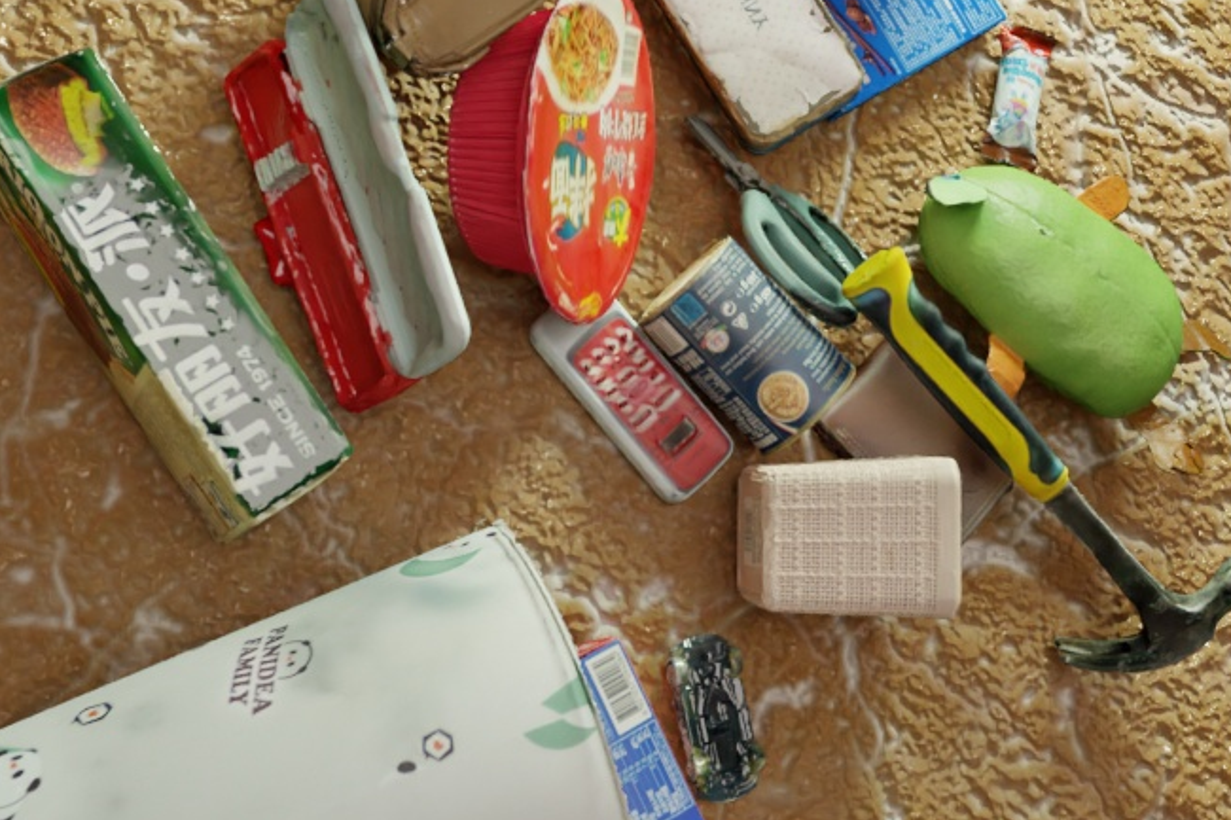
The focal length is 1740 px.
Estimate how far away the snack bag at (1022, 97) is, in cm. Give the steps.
Opposite edges: (1027, 27), (1008, 163)
Real span ≈ 9.3 cm
Span in the image = √((1027 - 1008)² + (163 - 27)²) = 137 px
Depth = focal length · real span / span in the image = 1740 · 9.3 / 137 = 118.1 cm
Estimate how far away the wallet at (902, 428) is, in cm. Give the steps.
Opposite edges: (846, 387), (989, 513)
Real span ≈ 11.8 cm
Span in the image = √((989 - 846)² + (513 - 387)²) = 191 px
Depth = focal length · real span / span in the image = 1740 · 11.8 / 191 = 107.5 cm
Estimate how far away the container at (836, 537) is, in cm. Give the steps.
Opposite edges: (736, 537), (962, 537)
Real span ≈ 12.9 cm
Span in the image = 962 - 736 = 226 px
Depth = focal length · real span / span in the image = 1740 · 12.9 / 226 = 99.3 cm
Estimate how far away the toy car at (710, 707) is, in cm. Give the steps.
Opposite edges: (701, 634), (733, 800)
Real span ≈ 9.4 cm
Span in the image = √((733 - 701)² + (800 - 634)²) = 169 px
Depth = focal length · real span / span in the image = 1740 · 9.4 / 169 = 96.8 cm
